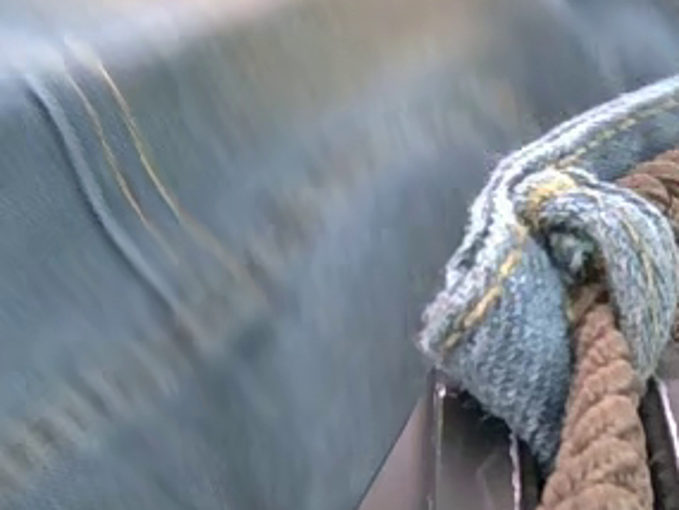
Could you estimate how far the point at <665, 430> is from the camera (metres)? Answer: 0.067 metres
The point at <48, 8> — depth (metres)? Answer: 0.234 metres
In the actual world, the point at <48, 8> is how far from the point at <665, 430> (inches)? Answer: 8.0 inches
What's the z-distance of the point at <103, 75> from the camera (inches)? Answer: 8.4 inches
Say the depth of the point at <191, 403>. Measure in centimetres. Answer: 14.7 centimetres
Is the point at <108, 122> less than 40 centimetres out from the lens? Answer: yes
